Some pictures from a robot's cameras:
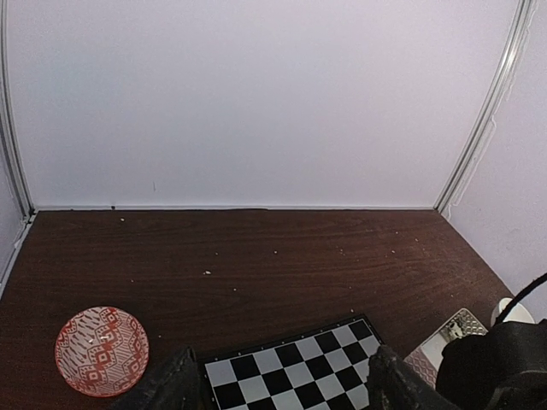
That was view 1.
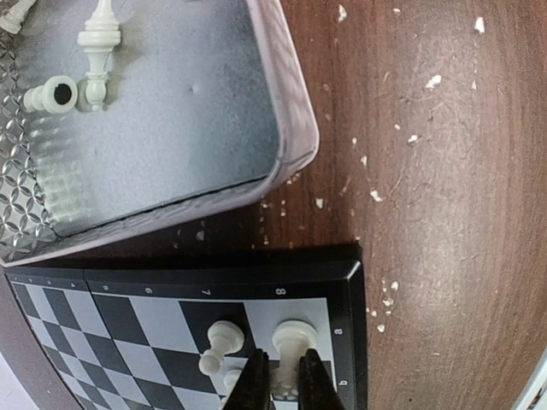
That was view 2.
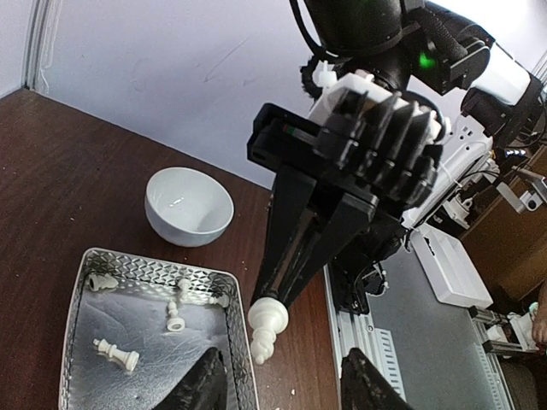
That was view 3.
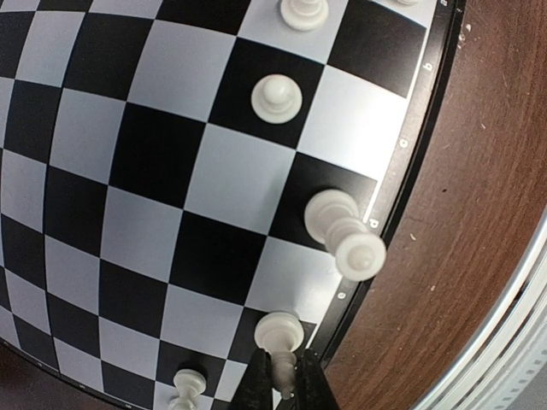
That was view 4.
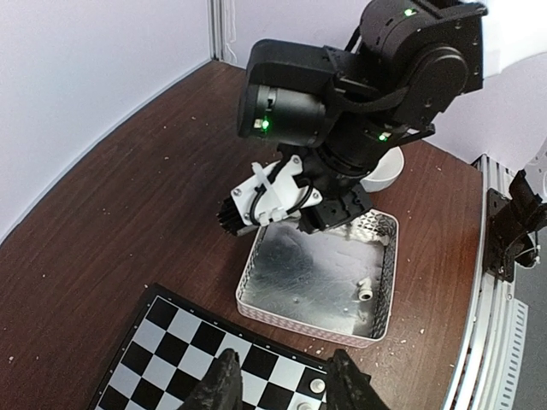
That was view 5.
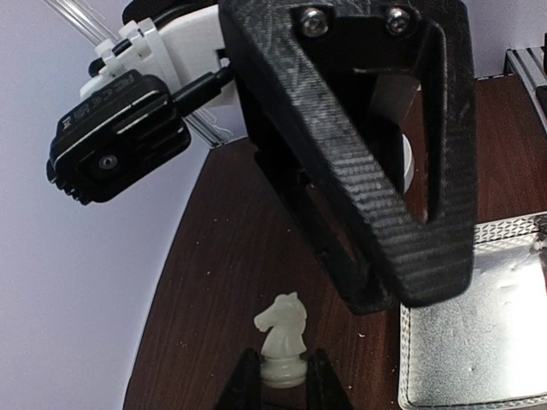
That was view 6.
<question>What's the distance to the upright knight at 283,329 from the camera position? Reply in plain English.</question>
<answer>From where the picture was taken, the upright knight at 283,329 is about 3.5 in away.</answer>
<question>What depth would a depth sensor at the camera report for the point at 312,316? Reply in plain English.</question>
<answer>In this image, the depth of the point at 312,316 is roughly 13.6 in.</answer>
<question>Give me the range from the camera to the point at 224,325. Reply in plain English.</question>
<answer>The scene depth at the point at 224,325 is 16.4 in.</answer>
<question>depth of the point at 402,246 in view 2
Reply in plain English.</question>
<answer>The point at 402,246 in view 2 lies at roughly 4.1 in from the camera.</answer>
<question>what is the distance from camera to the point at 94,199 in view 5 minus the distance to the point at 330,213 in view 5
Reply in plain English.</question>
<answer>The front-to-back separation from the point at 330,213 in view 5 back to the point at 94,199 in view 5 is 5.2 in.</answer>
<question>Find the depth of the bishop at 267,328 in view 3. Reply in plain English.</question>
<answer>The bishop at 267,328 in view 3 is at a depth of 5.0 in.</answer>
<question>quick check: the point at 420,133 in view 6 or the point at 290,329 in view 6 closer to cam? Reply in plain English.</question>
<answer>Of the point at 290,329 in view 6 and the point at 420,133 in view 6, the one nearer the lens is the point at 290,329 in view 6.</answer>
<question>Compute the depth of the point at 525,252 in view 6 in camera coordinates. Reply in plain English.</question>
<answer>The scene depth at the point at 525,252 in view 6 is 9.0 in.</answer>
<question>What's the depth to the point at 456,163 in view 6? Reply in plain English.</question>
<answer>The distance between the lens and the point at 456,163 in view 6 is 2.0 in.</answer>
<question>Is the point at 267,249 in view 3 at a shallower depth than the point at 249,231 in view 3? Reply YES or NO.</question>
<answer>YES</answer>
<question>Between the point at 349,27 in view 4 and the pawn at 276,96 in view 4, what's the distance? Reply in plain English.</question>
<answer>From the point at 349,27 in view 4 to the pawn at 276,96 in view 4 it is 1.5 in.</answer>
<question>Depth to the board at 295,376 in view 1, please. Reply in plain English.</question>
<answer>In camera coordinates, the board at 295,376 in view 1 has a depth of 13.0 in.</answer>
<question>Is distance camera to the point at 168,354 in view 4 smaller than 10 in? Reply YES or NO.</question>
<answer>YES</answer>
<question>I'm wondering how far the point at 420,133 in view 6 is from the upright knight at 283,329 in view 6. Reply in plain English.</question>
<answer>Straight-line distance, the upright knight at 283,329 in view 6 to the point at 420,133 in view 6: 15.4 in.</answer>
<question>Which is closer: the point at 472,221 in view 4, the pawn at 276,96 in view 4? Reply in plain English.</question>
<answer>From the camera's viewpoint, the closer of the point at 472,221 in view 4 and the pawn at 276,96 in view 4 is the pawn at 276,96 in view 4.</answer>
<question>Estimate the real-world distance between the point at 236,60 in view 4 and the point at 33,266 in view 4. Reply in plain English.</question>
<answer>The estimated distance from the point at 33,266 in view 4 to the point at 236,60 in view 4 is 5.1 in.</answer>
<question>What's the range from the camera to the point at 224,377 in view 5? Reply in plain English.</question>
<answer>The point at 224,377 in view 5 is at a depth of 2.8 in.</answer>
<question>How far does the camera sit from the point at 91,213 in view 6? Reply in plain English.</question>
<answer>Seen from the camera, the point at 91,213 in view 6 lies at a depth of 19.5 in.</answer>
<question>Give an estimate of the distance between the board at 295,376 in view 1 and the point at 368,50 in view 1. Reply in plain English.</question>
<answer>The distance of the board at 295,376 in view 1 from the point at 368,50 in view 1 is about 23.8 in.</answer>
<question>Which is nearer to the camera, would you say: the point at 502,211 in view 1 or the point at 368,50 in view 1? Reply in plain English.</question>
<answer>Between the point at 502,211 in view 1 and the point at 368,50 in view 1, the lens is nearest to the point at 368,50 in view 1.</answer>
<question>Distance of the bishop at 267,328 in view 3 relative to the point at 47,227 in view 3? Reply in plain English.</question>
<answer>Going straight from the point at 47,227 in view 3 to the bishop at 267,328 in view 3 covers 12.5 in.</answer>
